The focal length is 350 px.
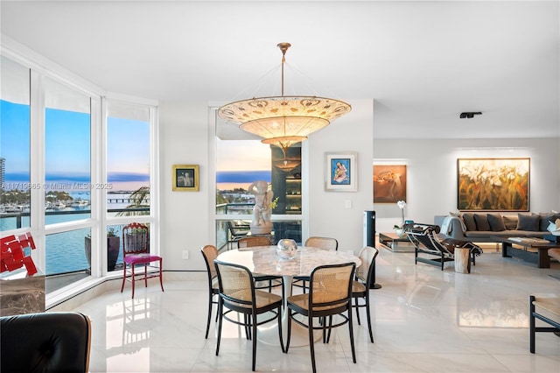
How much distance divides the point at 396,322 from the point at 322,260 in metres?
1.17

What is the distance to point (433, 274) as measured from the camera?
18.4 feet

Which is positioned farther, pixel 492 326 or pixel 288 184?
pixel 288 184

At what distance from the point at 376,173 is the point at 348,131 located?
14.0 ft

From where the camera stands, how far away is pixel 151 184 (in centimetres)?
519

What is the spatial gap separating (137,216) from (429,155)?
725cm

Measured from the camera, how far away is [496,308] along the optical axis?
398cm

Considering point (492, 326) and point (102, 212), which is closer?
point (492, 326)

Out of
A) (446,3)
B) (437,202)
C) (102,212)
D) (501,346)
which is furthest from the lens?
(437,202)

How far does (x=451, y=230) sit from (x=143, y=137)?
247 inches

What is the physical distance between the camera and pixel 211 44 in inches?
124

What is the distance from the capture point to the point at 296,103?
2830 millimetres

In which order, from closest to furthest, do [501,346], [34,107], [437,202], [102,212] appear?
[501,346] < [34,107] < [102,212] < [437,202]

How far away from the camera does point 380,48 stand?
3219 millimetres

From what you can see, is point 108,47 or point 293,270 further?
point 108,47

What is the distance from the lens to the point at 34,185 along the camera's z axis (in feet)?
11.6

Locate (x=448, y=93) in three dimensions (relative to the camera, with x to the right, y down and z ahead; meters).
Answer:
(2.28, -1.26, 4.74)

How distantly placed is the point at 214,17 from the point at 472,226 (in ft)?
24.3

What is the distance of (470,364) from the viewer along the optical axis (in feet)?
8.80

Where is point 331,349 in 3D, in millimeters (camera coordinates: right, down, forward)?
(429, 1368, 2934)

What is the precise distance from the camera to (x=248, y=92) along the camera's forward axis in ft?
15.3

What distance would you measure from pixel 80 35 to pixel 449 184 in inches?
341

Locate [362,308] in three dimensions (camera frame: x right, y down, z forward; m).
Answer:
(0.93, 1.38, 3.95)
